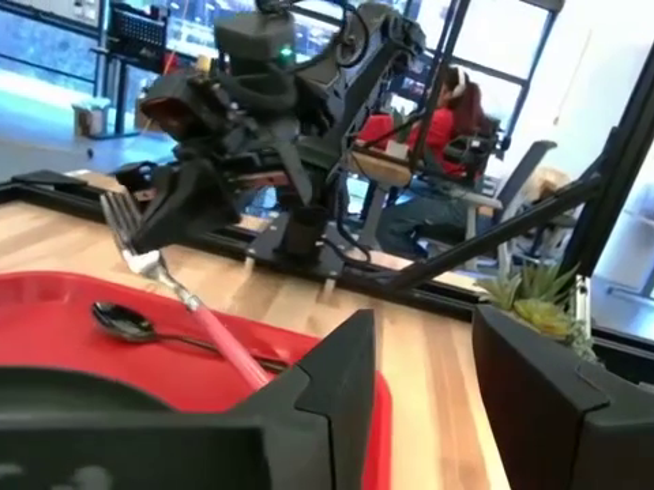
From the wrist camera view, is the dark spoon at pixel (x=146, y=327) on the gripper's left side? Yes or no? yes
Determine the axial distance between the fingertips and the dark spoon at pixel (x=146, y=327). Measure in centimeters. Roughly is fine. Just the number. 24
